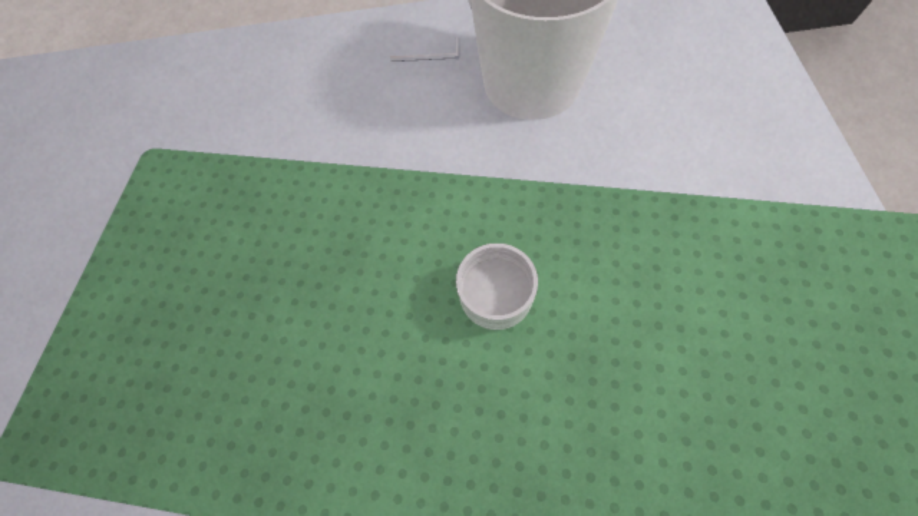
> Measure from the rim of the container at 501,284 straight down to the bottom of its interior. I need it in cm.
2.1
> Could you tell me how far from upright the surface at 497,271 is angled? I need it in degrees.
90
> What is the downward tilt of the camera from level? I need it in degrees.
67
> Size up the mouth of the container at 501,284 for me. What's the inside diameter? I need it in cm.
4.5
